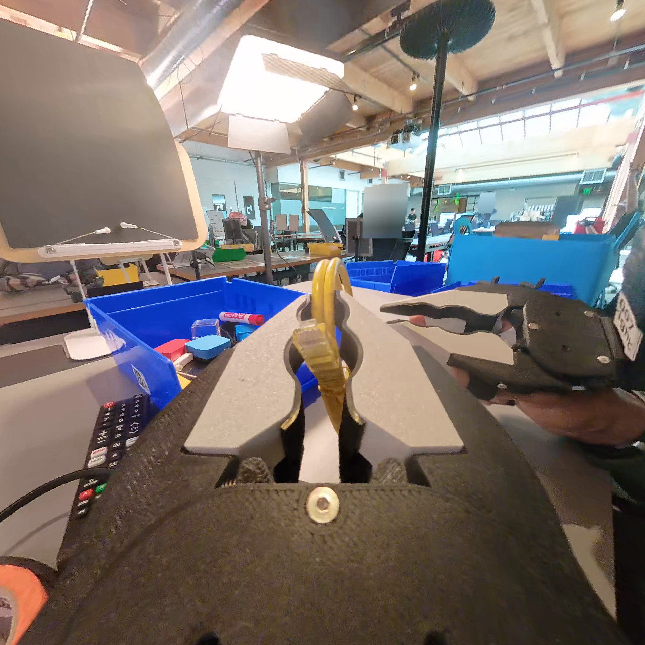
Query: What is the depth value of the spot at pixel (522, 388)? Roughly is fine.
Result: Approximately 0.18 meters
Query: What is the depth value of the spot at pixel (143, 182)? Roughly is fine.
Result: Approximately 0.53 meters
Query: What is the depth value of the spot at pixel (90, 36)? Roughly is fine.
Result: Approximately 2.96 meters
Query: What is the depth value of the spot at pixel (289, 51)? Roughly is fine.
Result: Approximately 0.49 meters
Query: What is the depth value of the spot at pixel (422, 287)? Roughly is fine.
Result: Approximately 0.88 meters
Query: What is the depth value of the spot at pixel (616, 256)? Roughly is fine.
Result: Approximately 0.69 meters
